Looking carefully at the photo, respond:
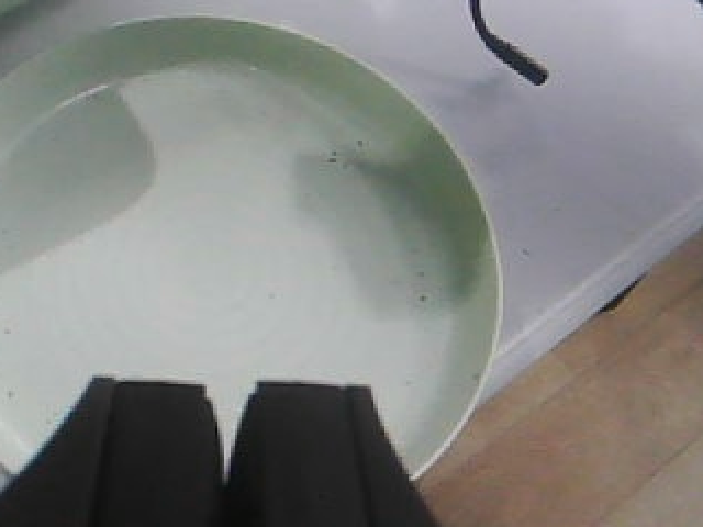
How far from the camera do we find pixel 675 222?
1.333 ft

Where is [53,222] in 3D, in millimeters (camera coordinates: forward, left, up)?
(344, 97, 13)

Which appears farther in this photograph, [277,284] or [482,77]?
[482,77]

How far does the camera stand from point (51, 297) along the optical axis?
0.332 m

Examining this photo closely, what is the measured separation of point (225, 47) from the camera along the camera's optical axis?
382 mm

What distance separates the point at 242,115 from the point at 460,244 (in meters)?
0.089

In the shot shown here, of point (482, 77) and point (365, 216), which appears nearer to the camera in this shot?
point (365, 216)

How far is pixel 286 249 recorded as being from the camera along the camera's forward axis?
1.181 feet

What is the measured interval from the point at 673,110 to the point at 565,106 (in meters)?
0.043

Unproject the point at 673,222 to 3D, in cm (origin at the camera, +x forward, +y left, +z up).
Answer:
(40.6, -11.5, 1.5)

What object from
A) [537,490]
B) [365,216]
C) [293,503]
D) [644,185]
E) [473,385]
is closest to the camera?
[293,503]

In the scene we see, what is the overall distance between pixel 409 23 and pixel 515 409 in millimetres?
860

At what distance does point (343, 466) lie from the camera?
9.7 cm

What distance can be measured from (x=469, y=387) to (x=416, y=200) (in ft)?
0.238

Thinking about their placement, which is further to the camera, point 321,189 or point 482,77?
point 482,77

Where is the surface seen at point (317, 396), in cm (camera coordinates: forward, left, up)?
(10.9, 0.3, -1.3)

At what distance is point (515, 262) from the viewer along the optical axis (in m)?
0.383

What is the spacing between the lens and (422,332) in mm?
356

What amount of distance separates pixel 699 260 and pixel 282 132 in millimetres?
1086

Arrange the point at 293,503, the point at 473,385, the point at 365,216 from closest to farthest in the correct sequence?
the point at 293,503 < the point at 473,385 < the point at 365,216

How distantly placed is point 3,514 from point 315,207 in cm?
28.9

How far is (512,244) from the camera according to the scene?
1.267 ft

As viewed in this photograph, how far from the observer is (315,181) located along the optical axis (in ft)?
1.228
